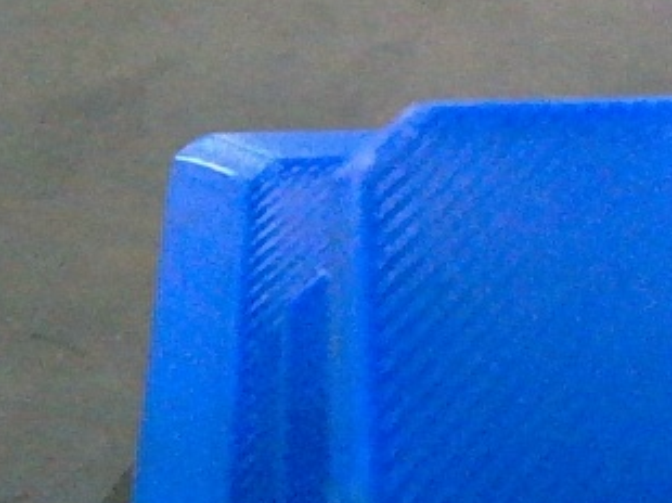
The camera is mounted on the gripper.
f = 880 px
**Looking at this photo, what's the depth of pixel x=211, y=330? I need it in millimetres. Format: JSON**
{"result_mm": 89}

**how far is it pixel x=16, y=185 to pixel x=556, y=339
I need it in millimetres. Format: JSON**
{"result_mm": 590}

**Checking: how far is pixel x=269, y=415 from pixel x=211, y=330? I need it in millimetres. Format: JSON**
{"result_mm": 11}

